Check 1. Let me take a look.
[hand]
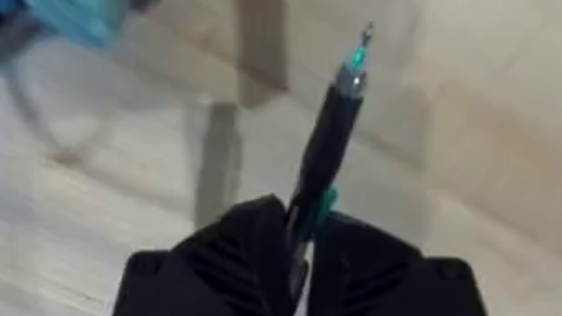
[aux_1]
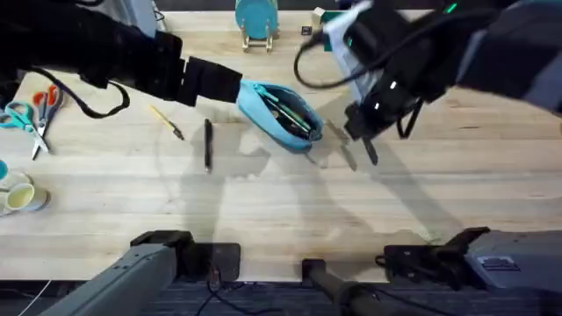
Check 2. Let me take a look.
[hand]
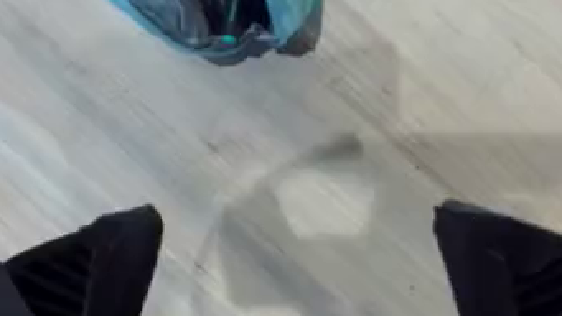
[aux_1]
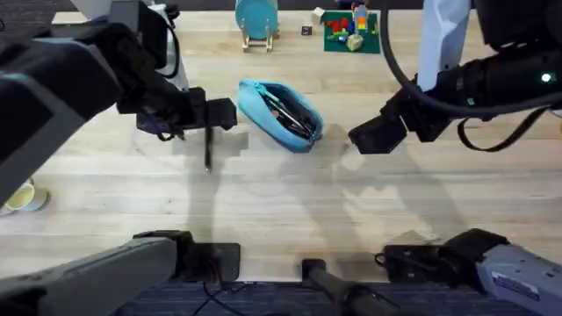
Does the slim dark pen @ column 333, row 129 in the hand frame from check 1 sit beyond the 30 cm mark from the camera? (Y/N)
N
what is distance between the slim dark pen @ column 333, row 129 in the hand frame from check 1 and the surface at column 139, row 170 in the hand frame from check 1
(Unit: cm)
11.6 cm
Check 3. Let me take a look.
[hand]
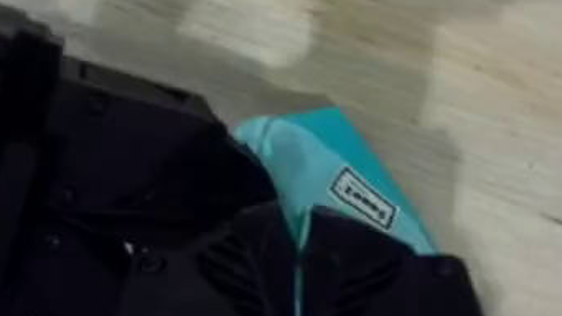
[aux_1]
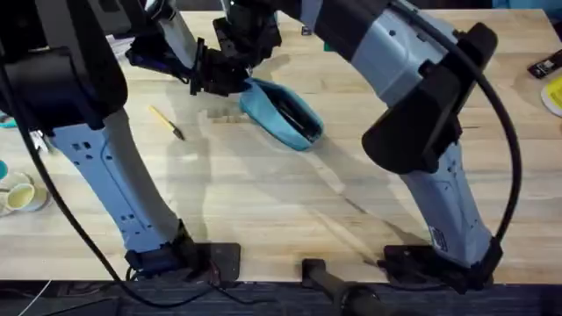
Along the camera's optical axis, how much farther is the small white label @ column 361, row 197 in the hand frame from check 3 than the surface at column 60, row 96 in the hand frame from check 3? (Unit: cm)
8.3 cm
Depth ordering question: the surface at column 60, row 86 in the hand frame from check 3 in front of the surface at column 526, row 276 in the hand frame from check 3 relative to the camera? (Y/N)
Y
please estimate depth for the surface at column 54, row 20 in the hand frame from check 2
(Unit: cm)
38.1 cm
